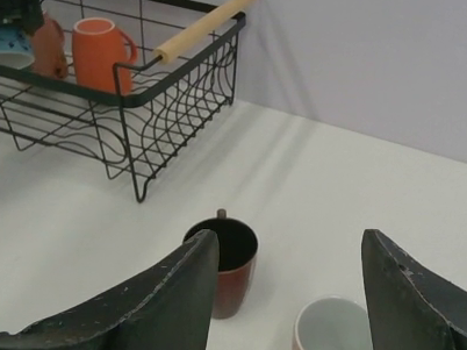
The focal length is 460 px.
Input: If you're looking at the dark brown mug at x=237, y=240 in the image and want to look at the salmon mug at x=332, y=344 next, which way do you shift your gaze, left or right?
Output: right
Input: To tow the salmon mug at x=332, y=344 farther from the dark brown mug at x=237, y=240, which way should the robot drag it, right or left?
Output: right
